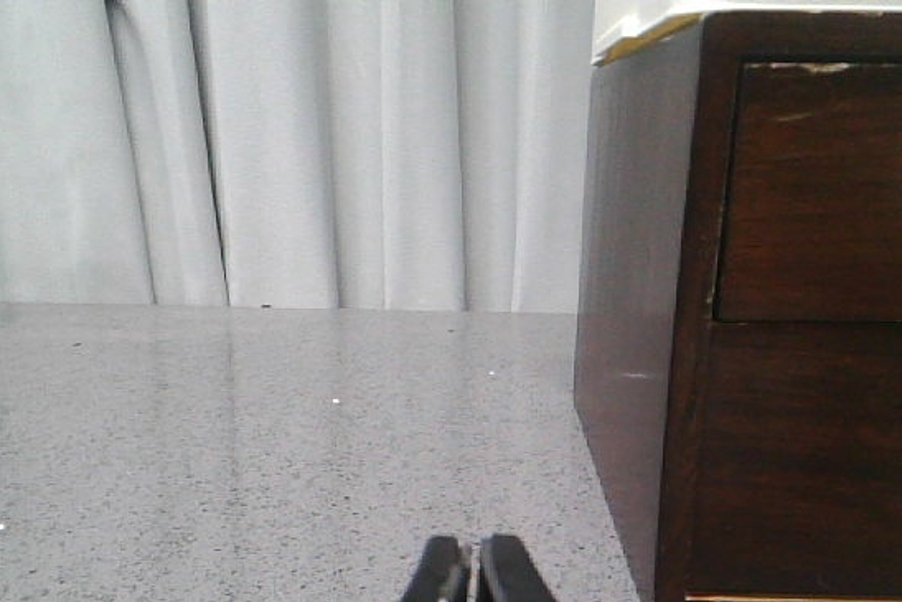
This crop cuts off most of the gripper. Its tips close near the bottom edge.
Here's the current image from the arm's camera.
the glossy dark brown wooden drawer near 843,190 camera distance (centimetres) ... 25
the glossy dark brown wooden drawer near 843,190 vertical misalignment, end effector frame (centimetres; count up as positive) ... +3
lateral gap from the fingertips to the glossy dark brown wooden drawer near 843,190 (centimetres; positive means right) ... +12
